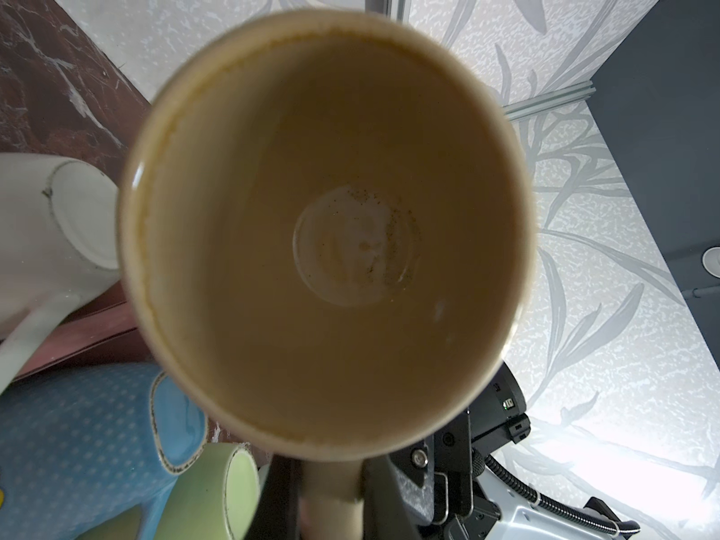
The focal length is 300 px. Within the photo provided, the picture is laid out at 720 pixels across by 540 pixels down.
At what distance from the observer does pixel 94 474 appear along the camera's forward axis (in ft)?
0.413

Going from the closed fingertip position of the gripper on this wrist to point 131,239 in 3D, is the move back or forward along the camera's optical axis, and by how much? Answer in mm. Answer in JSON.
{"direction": "back", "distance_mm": 41}

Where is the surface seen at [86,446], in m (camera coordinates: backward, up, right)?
(-0.126, -0.072, -0.120)

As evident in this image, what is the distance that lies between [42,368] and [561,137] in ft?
3.363

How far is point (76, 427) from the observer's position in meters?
0.127

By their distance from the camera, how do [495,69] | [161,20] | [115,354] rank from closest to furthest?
[115,354]
[161,20]
[495,69]

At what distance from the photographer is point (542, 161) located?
0.807 meters

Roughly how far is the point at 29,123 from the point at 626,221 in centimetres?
105.9

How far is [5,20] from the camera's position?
22.9cm

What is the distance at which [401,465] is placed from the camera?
0.145 meters

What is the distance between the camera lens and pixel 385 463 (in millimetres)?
73

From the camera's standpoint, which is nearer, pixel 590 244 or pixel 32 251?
pixel 32 251

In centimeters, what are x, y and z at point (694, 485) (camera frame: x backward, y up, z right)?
(-66.6, -41.5, 68.8)

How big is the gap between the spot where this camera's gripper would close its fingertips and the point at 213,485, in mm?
141

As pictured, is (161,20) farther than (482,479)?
Yes

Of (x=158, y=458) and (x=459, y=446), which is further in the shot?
(x=459, y=446)

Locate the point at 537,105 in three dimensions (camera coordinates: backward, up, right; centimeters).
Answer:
(-81.1, 39.9, 45.9)

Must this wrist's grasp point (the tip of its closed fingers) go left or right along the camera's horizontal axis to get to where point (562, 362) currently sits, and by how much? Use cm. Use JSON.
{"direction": "right", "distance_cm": 46.4}

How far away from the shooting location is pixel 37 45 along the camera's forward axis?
0.833 ft

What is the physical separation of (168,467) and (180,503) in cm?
5.6

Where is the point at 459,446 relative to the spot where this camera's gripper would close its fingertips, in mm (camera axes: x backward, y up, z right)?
(-79, -41, 61)

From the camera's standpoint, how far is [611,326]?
0.728m

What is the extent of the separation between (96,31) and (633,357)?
1100mm

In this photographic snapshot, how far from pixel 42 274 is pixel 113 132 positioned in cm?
29.8

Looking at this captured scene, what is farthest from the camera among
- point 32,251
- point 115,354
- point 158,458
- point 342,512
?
point 115,354

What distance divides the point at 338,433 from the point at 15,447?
0.527ft

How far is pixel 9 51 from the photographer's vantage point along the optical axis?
0.225m
